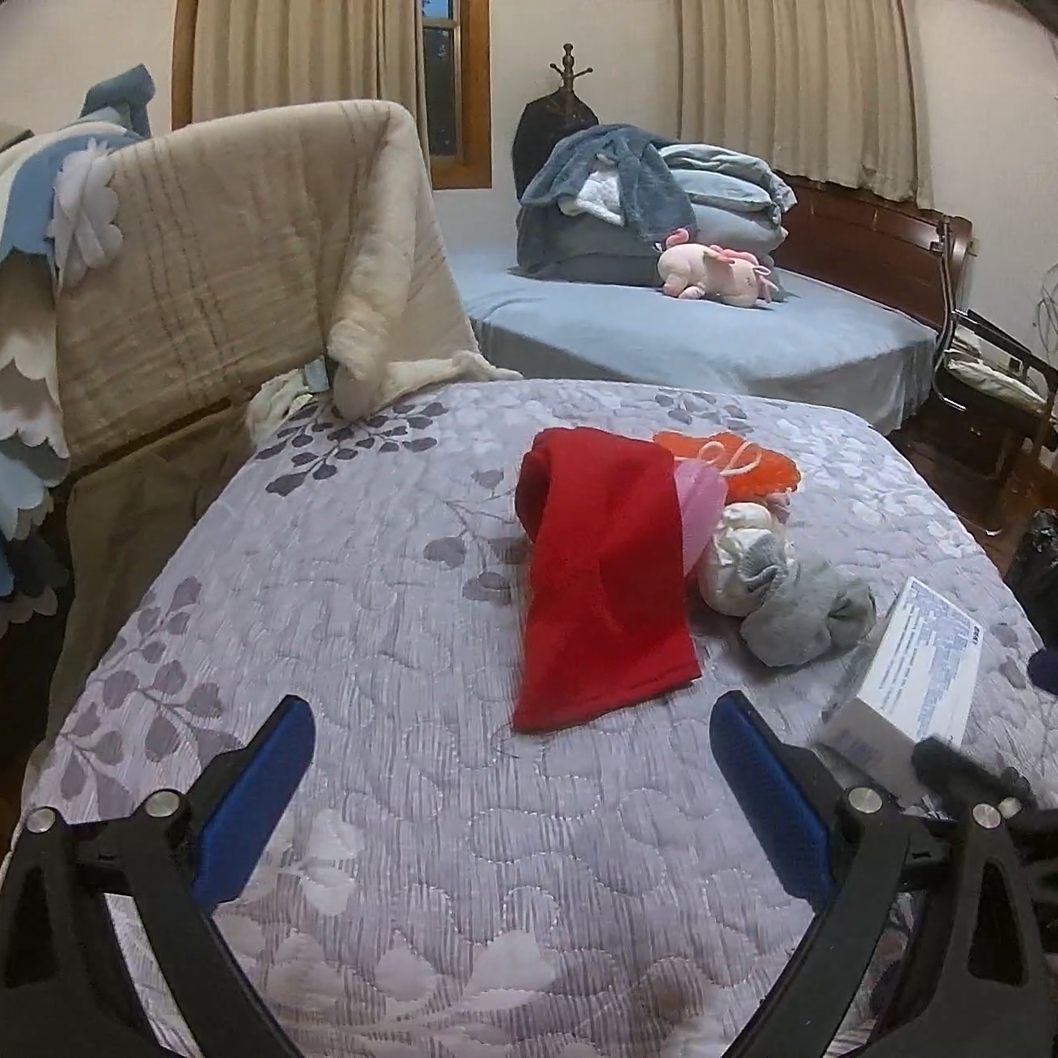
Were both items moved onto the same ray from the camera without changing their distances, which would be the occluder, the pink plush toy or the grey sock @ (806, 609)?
The grey sock.
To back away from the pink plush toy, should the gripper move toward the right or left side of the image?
Left.
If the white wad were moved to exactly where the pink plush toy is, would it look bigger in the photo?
No.
